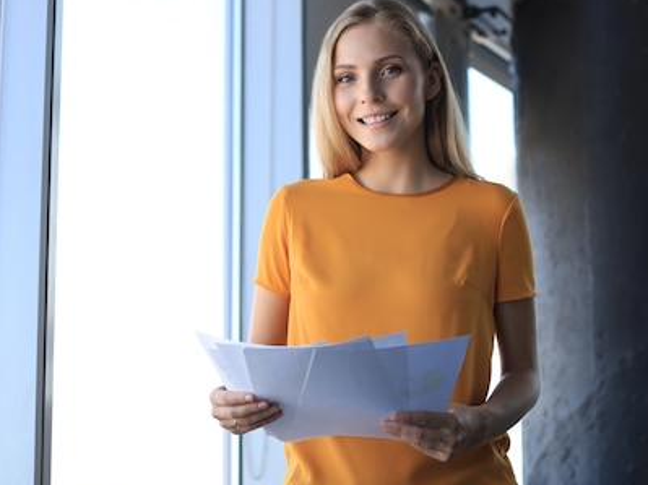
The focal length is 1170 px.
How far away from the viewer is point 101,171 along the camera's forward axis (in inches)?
111

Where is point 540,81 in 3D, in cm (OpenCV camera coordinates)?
(76, -57, 418)

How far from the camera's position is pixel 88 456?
267 cm

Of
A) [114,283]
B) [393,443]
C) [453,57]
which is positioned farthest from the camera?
[453,57]

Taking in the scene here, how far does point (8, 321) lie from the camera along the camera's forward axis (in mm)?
2367

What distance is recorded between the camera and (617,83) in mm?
4032

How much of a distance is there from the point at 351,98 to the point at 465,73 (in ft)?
8.40

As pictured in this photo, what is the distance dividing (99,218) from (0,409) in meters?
0.62

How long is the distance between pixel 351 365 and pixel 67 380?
47.4 inches

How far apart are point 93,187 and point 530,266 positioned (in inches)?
45.5

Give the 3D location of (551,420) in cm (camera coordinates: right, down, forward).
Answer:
(76, 60, 396)

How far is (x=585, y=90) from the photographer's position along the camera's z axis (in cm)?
408

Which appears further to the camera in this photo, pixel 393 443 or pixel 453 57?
pixel 453 57

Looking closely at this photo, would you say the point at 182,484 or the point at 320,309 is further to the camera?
the point at 182,484

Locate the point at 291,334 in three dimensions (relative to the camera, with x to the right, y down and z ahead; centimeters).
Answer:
(-6, 16, 201)

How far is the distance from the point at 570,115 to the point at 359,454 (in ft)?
8.10

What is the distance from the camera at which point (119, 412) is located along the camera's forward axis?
9.19 ft

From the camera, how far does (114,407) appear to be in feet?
9.13

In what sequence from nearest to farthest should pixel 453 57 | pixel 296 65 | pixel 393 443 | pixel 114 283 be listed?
pixel 393 443 → pixel 114 283 → pixel 296 65 → pixel 453 57

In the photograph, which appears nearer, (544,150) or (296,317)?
(296,317)

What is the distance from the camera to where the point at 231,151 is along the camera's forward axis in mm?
3515

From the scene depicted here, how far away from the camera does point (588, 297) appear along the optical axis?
3941mm

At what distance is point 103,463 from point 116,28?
1084 mm
